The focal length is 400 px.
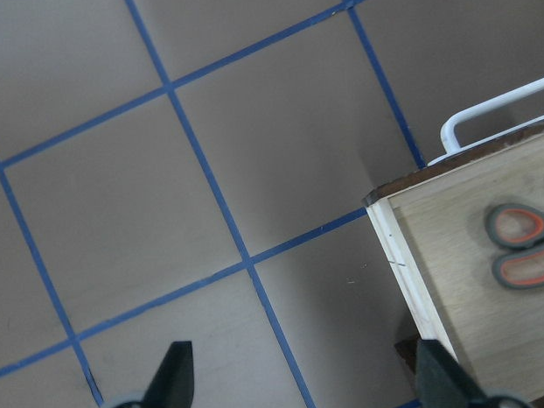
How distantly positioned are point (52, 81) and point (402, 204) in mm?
451

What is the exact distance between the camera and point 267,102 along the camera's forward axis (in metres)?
0.500

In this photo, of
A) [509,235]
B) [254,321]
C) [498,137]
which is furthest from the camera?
[254,321]

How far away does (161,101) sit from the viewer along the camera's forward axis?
0.506 meters

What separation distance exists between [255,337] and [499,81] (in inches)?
16.93

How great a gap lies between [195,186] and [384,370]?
32.3cm

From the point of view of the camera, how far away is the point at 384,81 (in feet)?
1.620

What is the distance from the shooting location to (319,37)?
1.633 ft

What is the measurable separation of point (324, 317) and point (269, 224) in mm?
131

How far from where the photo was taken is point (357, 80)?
49.5 centimetres

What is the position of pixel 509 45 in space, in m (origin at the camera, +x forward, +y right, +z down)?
(0.488, 0.288, -0.191)

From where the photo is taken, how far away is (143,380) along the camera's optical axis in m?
0.504

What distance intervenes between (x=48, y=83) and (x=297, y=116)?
0.319 metres

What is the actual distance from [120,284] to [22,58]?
1.030 feet

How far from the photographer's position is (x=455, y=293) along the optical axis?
37.0 centimetres

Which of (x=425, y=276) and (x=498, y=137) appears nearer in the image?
(x=498, y=137)

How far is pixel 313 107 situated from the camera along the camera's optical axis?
497 millimetres

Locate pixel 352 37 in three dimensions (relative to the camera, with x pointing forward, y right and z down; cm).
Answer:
(49.6, 9.8, -20.4)

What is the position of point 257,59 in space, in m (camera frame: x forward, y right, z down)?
(0.501, -0.018, -0.179)

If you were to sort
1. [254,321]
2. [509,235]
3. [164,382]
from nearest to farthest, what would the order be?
[164,382]
[509,235]
[254,321]

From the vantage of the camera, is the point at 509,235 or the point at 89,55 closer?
the point at 509,235

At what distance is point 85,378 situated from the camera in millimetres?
508
